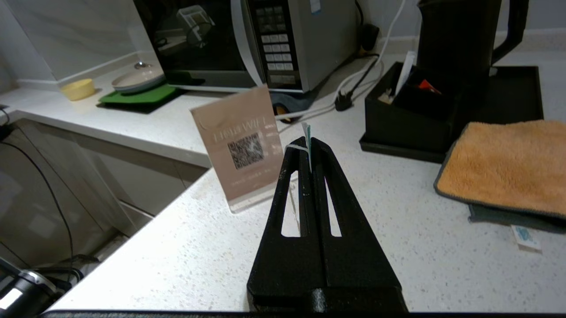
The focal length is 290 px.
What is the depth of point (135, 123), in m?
0.766
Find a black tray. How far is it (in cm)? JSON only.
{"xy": [502, 100], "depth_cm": 49.9}
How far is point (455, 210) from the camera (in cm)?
34.2
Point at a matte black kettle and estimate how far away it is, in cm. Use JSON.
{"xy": [458, 54], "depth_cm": 49.4}
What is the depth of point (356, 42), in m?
0.815
